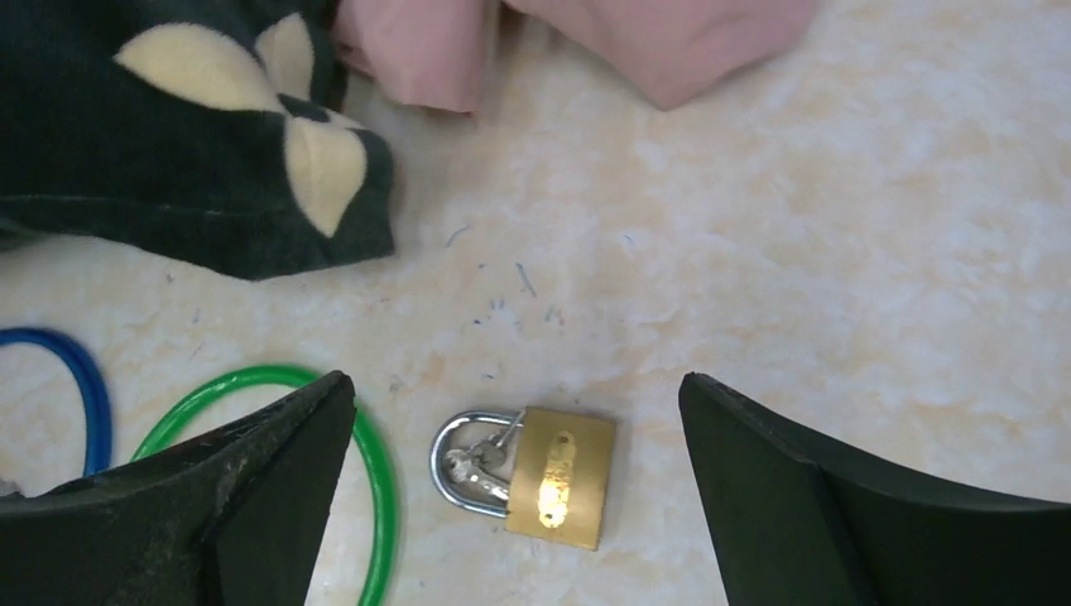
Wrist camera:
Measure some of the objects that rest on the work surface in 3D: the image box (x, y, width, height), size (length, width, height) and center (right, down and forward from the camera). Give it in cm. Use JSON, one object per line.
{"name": "brass padlock", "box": [429, 407, 186, 143], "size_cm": [10.1, 6.5, 1.8], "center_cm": [-1.1, 8.9, 29.8]}

